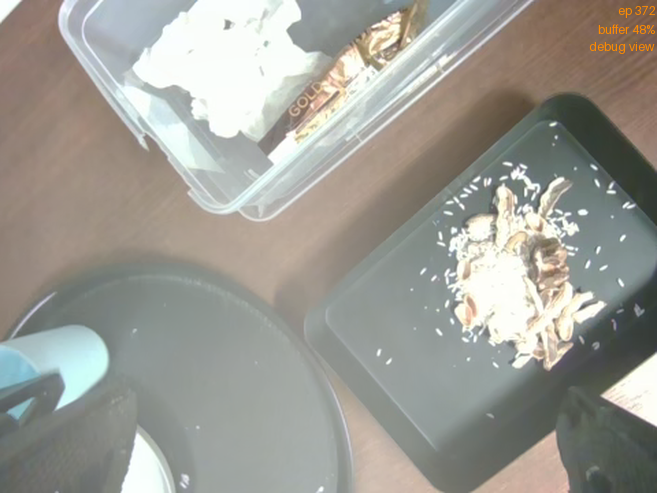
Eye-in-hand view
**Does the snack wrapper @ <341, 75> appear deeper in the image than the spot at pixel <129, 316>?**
no

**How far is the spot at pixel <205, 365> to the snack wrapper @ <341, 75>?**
roughly 10.8 inches

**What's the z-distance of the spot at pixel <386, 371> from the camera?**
roughly 14.8 inches

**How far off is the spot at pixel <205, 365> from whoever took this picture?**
roughly 15.9 inches

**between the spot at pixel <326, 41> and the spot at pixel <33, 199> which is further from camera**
the spot at pixel <33, 199>

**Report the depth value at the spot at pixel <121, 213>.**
roughly 16.5 inches

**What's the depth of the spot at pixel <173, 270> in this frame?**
roughly 15.8 inches

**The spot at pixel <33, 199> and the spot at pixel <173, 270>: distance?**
roughly 6.5 inches

